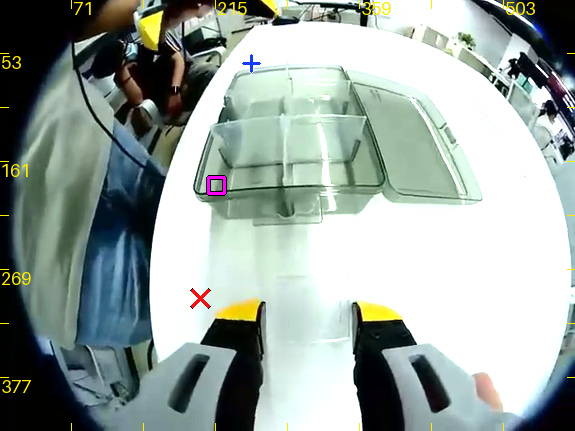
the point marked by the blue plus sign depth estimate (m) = 0.250
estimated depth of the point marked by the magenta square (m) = 0.131
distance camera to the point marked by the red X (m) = 0.123
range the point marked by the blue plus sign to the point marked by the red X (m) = 0.369
